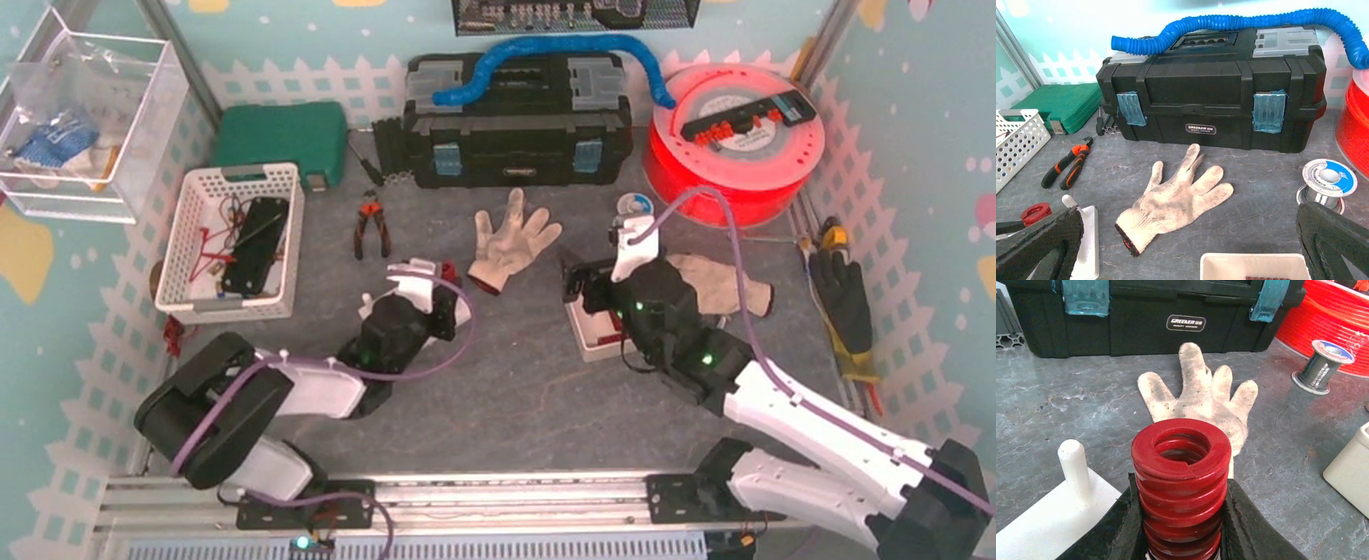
(1) Is the white tray at column 1252, row 265 still farther away than 0.049 m along the line the tool tip is pointing? Return a boolean.
Solution: True
(2) The gripper should point straight at the white tray at column 1252, row 265. How far must it move in each in-plane direction?
Solution: 0.077 m to the right / 0.163 m down
